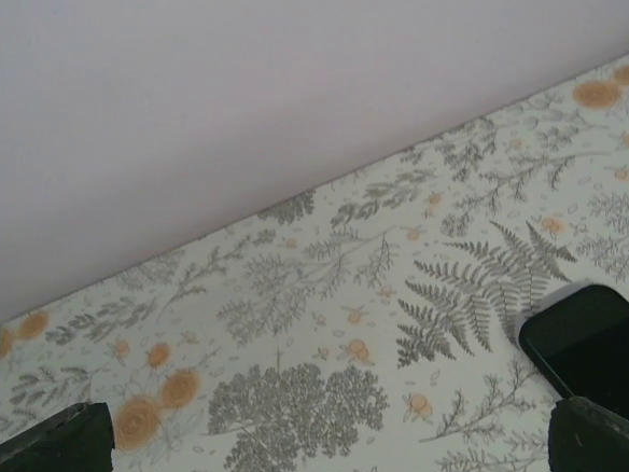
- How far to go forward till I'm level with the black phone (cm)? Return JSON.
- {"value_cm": 16.8}
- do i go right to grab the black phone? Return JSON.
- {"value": true}
